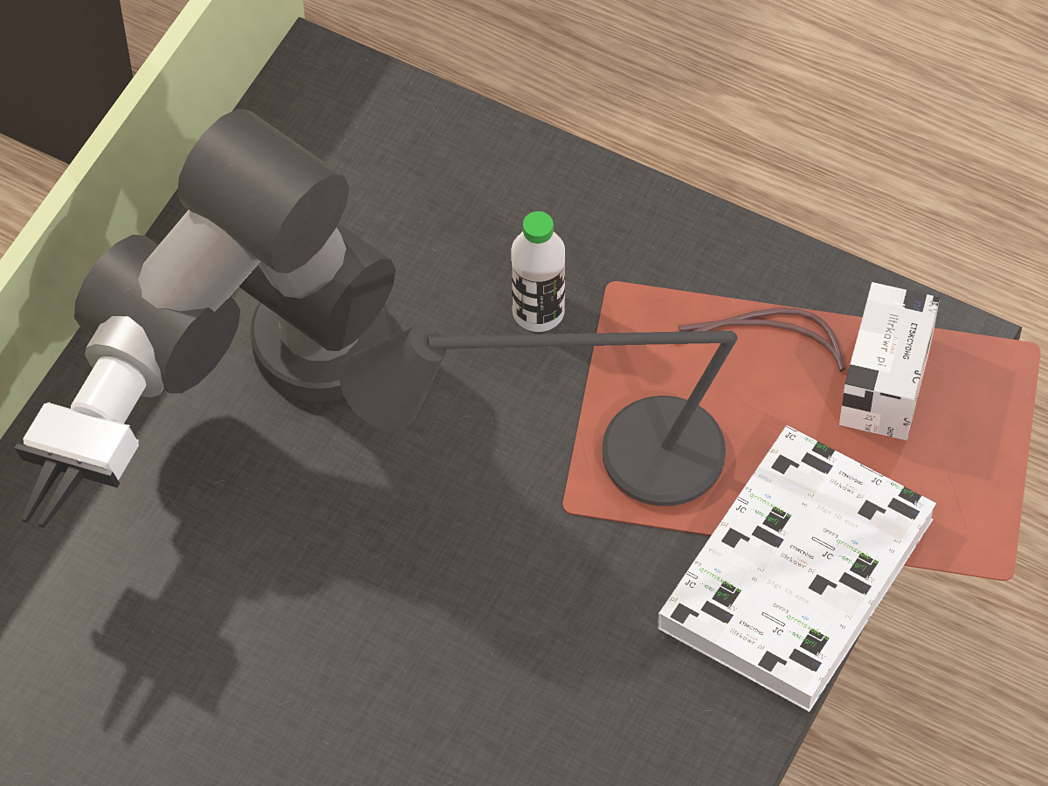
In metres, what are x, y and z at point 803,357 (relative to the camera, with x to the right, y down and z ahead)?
(0.287, -0.036, 3.509)

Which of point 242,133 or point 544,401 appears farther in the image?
point 544,401

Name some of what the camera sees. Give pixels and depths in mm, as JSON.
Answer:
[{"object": "bottle", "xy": [538, 274], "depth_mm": 3438}]

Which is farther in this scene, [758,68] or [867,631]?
[758,68]

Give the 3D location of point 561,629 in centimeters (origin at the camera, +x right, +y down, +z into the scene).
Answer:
(3.7, 23.2, 335.3)

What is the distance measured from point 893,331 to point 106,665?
849mm

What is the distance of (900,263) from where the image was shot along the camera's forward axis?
4457 mm

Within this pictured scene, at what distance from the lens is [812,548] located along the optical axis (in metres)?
3.355

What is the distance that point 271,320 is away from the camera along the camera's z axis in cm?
349.8

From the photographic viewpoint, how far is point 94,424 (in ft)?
10.654

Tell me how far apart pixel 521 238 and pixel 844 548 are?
1.467 ft

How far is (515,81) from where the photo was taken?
181.57 inches

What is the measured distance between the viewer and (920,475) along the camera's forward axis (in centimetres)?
343.6

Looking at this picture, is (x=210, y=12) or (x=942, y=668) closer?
(x=210, y=12)

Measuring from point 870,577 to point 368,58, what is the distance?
0.832m

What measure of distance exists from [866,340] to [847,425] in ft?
0.315

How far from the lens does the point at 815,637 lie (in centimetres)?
330.5

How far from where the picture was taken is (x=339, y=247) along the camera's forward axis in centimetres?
333.6
